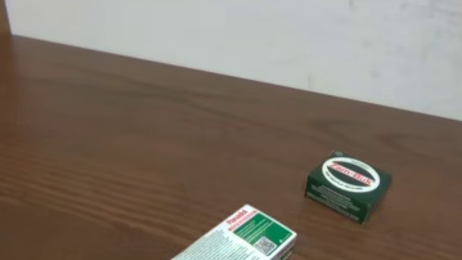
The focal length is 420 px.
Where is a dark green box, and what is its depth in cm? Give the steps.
Position in the image: (348, 185)
Edge pixels: (315, 169), (379, 200)
Apparent size = sqrt((379 - 315)**2 + (200 - 169)**2) = 71 px
True size ~ 6.5 cm
Distance from the camera = focal length * true size / apparent size = 420 * 6.5 / 71 = 38.5 cm
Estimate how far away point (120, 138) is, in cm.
45.5
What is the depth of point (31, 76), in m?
0.561
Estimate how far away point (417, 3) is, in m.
0.524
